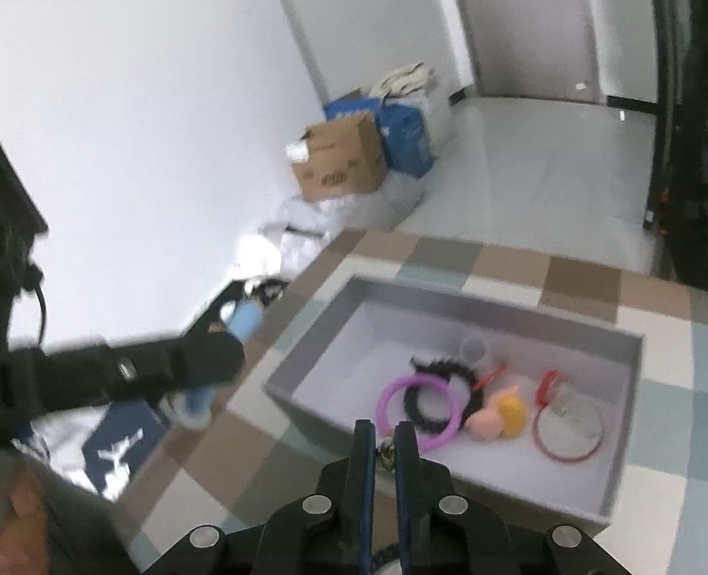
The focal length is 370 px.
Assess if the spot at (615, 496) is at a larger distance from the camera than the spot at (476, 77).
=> no
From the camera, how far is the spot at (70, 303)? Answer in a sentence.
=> That's 73.3 cm.
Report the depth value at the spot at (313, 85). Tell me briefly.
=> 121.0 cm or so.
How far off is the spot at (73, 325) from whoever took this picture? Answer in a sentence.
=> The camera is 74.5 cm from the spot at (73, 325).
